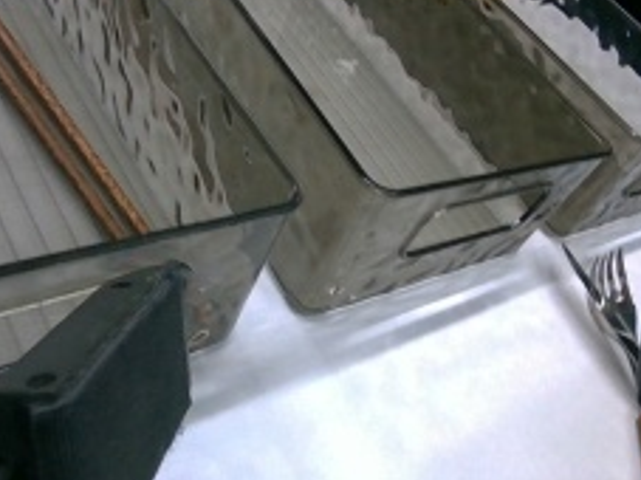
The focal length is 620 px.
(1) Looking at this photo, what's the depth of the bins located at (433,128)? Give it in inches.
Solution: approximately 14.9in
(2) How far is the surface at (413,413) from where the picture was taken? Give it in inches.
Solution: approximately 9.4in
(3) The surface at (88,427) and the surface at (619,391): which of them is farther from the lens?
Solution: the surface at (619,391)
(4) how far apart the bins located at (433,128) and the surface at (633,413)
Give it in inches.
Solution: approximately 7.8in
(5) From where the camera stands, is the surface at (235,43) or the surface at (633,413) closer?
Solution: the surface at (235,43)
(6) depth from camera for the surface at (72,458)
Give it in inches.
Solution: approximately 2.6in
